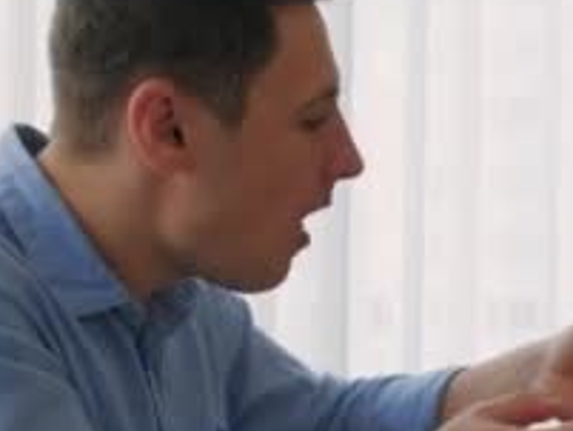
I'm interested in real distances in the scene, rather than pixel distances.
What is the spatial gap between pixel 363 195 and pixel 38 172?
4.24 feet

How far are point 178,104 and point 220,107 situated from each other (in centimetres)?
3

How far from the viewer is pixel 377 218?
9.23ft

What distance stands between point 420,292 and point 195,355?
45.5 inches

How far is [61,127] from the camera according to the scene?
1.58m

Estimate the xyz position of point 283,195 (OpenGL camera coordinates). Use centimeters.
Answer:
(0, 2, -154)

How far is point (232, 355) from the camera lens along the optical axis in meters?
1.88

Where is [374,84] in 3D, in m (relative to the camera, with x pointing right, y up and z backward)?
(0.13, 0.19, -2.81)

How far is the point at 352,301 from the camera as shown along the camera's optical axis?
109 inches

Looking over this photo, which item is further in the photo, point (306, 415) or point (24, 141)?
point (306, 415)

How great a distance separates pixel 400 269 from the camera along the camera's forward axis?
111 inches

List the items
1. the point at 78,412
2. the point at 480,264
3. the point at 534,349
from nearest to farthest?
the point at 78,412 → the point at 534,349 → the point at 480,264

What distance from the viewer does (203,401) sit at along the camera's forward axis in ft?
5.54

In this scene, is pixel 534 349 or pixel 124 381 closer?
pixel 124 381

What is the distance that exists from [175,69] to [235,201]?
0.11 metres

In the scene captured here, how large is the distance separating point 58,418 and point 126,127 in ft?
0.92

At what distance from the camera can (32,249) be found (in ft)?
4.92

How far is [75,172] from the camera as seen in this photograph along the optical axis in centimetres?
156

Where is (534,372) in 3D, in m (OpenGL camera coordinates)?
(0.24, -0.15, -1.87)

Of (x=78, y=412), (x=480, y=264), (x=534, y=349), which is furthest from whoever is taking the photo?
(x=480, y=264)

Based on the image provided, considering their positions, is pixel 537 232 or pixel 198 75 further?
pixel 537 232

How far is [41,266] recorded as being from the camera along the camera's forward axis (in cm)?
150

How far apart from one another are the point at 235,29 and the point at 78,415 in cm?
34
